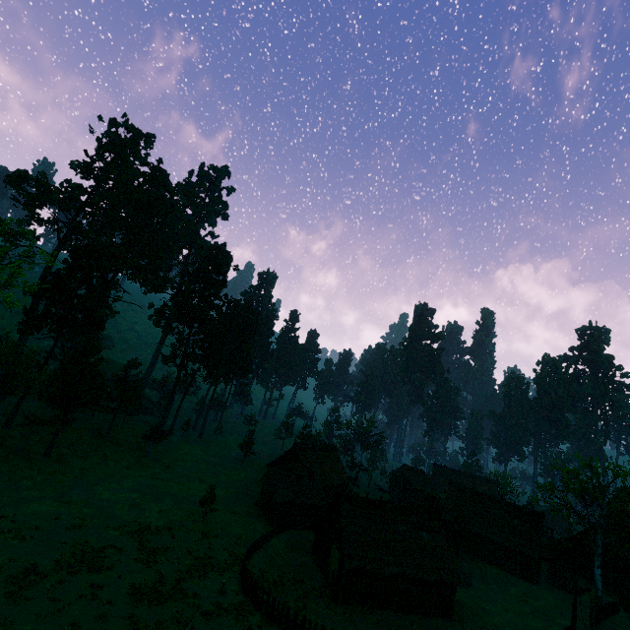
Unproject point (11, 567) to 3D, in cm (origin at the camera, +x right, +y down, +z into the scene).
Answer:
(-2002, 1664, 2077)

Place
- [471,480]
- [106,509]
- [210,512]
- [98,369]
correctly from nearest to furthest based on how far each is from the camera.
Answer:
1. [106,509]
2. [210,512]
3. [98,369]
4. [471,480]

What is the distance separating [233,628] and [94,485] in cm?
2548

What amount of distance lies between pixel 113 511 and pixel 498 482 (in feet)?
230

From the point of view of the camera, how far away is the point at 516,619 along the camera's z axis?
104ft

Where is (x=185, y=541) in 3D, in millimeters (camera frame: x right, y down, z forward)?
(-12007, 21047, 29219)

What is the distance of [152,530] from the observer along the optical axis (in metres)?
29.7

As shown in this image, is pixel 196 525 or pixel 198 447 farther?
pixel 198 447

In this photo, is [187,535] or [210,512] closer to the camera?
[187,535]

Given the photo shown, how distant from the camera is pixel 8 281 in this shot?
1232 inches

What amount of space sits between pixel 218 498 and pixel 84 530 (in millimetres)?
16033

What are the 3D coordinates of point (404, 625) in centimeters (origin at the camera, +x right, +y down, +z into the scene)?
(773, 2696, 2734)

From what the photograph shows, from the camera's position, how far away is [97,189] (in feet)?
197

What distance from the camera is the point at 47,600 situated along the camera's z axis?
1892 cm

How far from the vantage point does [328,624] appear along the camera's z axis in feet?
82.4

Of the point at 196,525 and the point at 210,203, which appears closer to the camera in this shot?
the point at 196,525

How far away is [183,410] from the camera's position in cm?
7844

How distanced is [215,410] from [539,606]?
6462cm

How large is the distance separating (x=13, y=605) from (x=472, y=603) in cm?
3931

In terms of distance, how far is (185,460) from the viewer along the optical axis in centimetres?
5091

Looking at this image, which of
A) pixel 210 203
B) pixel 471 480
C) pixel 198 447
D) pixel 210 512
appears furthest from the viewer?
pixel 210 203

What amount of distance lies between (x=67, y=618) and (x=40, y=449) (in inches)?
1055

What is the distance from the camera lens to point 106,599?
20.2 metres
